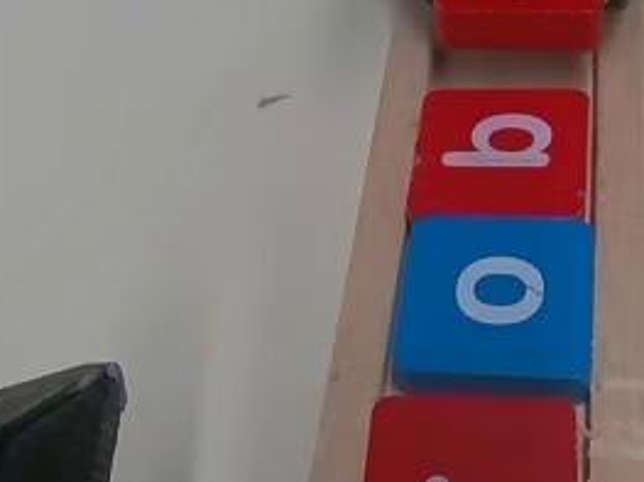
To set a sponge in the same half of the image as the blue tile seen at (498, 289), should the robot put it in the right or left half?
Right
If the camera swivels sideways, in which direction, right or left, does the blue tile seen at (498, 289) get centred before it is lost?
Right
